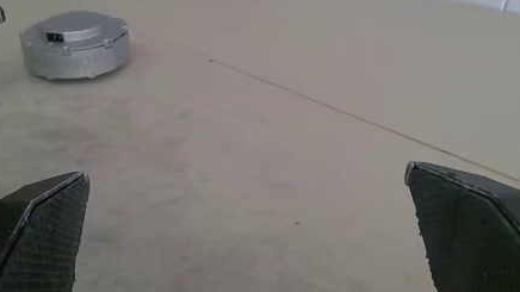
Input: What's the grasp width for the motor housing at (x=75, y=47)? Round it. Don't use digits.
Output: Nine centimetres
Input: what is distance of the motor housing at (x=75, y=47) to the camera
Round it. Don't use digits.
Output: Thirty-nine centimetres
